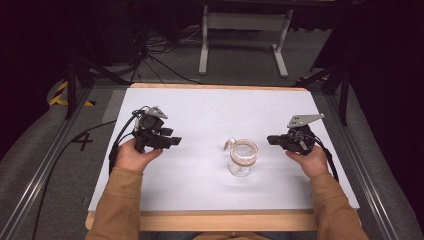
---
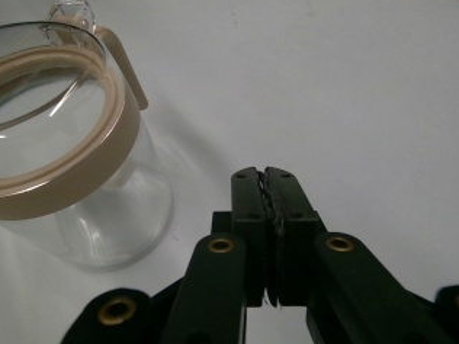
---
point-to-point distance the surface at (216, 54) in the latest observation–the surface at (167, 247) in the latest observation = 6.8 in
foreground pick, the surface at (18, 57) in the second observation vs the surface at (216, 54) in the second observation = the surface at (18, 57) in the second observation
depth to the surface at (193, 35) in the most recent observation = 11.4 in
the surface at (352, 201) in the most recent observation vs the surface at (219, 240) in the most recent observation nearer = the surface at (219, 240) in the most recent observation
